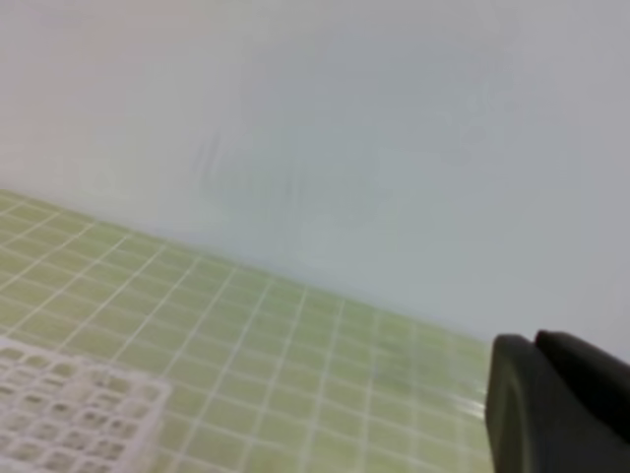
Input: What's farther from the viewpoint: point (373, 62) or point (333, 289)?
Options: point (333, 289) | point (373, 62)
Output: point (333, 289)
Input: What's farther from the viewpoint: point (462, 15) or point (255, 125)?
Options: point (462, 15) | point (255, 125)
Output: point (255, 125)
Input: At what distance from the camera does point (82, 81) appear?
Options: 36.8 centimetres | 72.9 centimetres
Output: 72.9 centimetres
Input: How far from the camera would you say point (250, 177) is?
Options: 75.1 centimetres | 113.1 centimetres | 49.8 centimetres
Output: 75.1 centimetres
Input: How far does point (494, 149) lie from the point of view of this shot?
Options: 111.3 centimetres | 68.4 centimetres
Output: 68.4 centimetres
